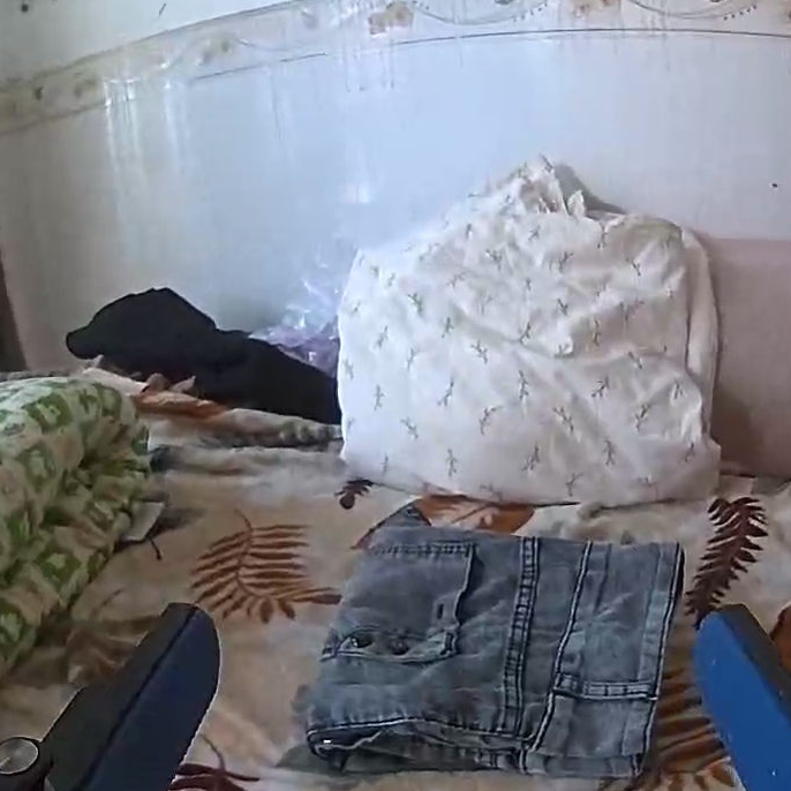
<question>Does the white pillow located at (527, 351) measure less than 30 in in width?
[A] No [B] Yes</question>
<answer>B</answer>
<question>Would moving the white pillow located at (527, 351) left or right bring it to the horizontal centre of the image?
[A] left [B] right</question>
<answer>A</answer>
